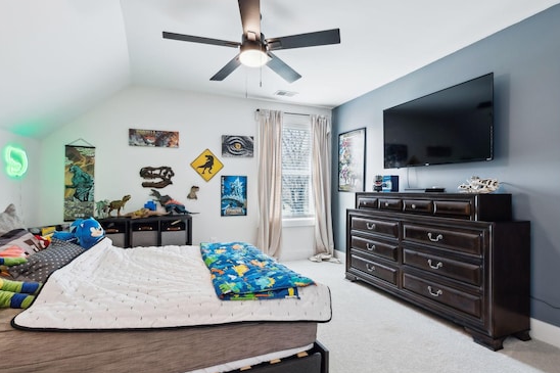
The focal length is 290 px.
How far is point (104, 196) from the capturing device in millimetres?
3873

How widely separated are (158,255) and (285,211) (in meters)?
2.81

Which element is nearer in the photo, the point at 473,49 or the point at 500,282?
the point at 500,282

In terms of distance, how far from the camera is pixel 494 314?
2.20 meters

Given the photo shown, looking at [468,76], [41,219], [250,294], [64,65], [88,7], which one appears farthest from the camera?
[41,219]

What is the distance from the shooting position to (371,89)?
4.30 meters

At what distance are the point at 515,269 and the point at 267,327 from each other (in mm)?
2150

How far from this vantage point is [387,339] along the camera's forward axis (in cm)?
231

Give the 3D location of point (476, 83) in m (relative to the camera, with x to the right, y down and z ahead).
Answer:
(1.83, -0.96, 2.74)

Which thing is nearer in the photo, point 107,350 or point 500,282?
point 107,350

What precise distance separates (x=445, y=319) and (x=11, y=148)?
4.53m

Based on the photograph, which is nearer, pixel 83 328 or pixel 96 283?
pixel 83 328

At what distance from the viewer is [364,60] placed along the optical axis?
10.9ft

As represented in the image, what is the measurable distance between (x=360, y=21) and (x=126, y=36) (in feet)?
7.20

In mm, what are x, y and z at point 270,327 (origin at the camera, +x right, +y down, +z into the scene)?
(-53, 744, 1492)

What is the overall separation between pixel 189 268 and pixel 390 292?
225cm

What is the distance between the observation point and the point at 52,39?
2107 mm

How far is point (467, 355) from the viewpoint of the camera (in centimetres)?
211

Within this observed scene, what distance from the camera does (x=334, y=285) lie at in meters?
3.62

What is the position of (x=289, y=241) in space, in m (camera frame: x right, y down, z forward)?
(0.16, 0.95, 4.90)

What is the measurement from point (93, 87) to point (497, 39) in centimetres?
420

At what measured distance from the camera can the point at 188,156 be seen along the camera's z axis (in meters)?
4.31

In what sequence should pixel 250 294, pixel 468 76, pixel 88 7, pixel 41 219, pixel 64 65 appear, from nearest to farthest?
pixel 250 294 < pixel 88 7 < pixel 64 65 < pixel 468 76 < pixel 41 219
